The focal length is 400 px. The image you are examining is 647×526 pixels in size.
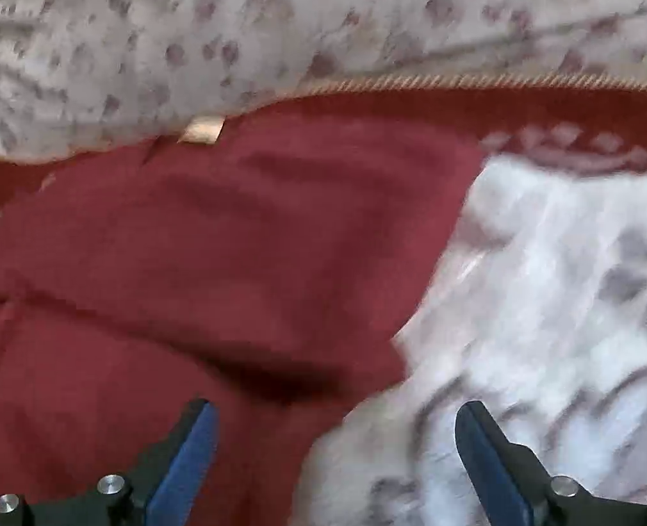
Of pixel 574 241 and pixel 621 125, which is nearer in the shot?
pixel 574 241

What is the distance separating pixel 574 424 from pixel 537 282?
0.07 meters

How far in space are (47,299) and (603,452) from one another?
0.985 ft

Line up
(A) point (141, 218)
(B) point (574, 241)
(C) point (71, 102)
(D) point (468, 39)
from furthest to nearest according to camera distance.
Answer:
(C) point (71, 102), (D) point (468, 39), (A) point (141, 218), (B) point (574, 241)

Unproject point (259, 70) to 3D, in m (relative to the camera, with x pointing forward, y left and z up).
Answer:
(0.344, 0.062, 0.186)

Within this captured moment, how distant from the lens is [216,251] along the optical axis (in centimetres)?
18.9

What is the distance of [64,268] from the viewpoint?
210 millimetres

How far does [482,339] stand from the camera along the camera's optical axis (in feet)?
0.48

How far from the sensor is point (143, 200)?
0.24 m

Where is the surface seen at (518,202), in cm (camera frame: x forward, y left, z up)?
(19.2, -10.4, 3.4)

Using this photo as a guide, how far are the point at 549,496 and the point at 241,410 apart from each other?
0.11 m

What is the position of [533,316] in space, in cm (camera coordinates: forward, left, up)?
(14.7, -8.8, -2.1)

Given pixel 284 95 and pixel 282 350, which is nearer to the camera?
pixel 282 350

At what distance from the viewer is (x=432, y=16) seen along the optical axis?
0.904ft

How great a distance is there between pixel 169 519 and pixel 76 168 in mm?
389

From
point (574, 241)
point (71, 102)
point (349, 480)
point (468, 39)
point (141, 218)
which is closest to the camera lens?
point (349, 480)

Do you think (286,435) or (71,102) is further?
(71,102)

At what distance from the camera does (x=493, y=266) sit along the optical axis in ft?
0.55

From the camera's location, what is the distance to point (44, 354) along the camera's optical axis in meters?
0.18

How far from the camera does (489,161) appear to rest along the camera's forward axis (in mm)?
219

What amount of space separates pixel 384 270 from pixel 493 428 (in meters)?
0.08

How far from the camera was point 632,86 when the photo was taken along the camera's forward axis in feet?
0.79

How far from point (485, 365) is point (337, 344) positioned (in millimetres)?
58
